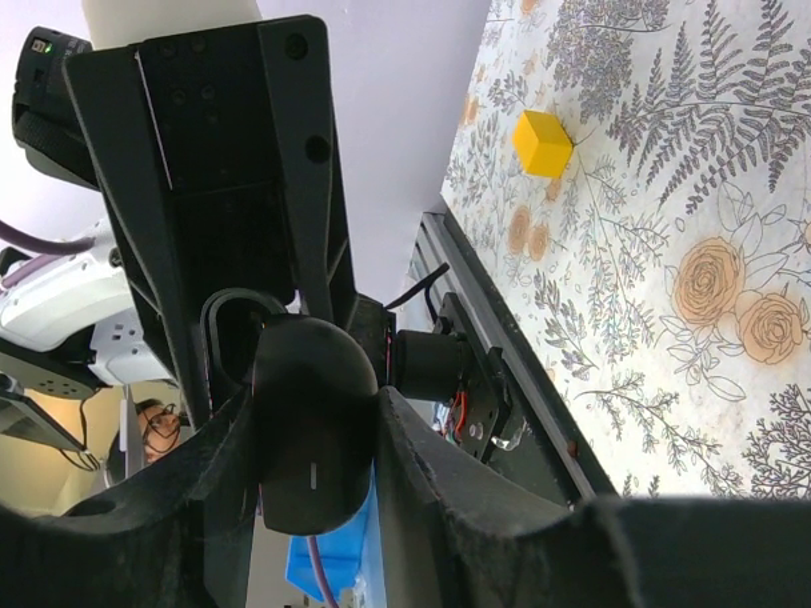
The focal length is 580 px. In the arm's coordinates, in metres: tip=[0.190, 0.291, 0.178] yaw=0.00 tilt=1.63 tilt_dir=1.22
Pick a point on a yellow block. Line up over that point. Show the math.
Yellow block: at (540, 140)
Going straight down, the gripper lands: right of the picture
Gap right in the picture ≈ 0.031 m (measured parallel to the ground, though from here the point appears left of the landing spot)
Gap up in the picture ≈ 0.278 m
Picture right, in the arm's axes = (cos(yaw), sin(yaw)) = (cos(0.00), sin(0.00)) = (1.000, 0.000)
Picture up, in the arm's axes = (-sin(yaw), cos(yaw)) = (0.000, 1.000)
Move = gap right · picture right + gap up · picture up = 0.031 · (1.000, 0.000) + 0.278 · (0.000, 1.000) = (0.031, 0.278) m
Target = tip + move = (0.190, 0.291) + (0.031, 0.278) = (0.221, 0.569) m
Length of the move = √(0.031² + 0.278²) = 0.280 m
Lined up before the move (within 0.02 m)? 0.280 ≥ 0.02, so no
